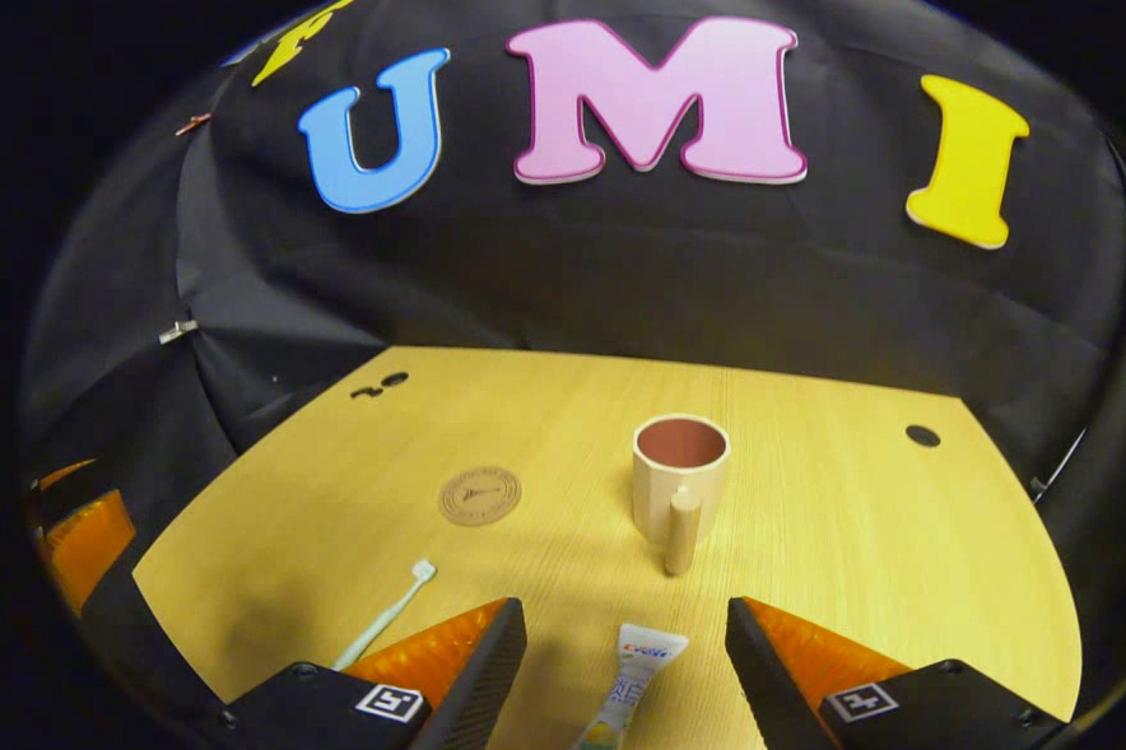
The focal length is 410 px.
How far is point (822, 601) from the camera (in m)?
0.282
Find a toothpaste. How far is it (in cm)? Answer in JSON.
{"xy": [648, 648], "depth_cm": 25.3}
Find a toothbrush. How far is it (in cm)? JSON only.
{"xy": [422, 568], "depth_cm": 31.8}
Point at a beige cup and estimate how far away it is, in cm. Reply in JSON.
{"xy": [682, 445], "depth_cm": 36.9}
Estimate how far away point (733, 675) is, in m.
0.236
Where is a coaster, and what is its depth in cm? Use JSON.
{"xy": [478, 498], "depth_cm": 40.7}
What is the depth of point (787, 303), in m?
0.517
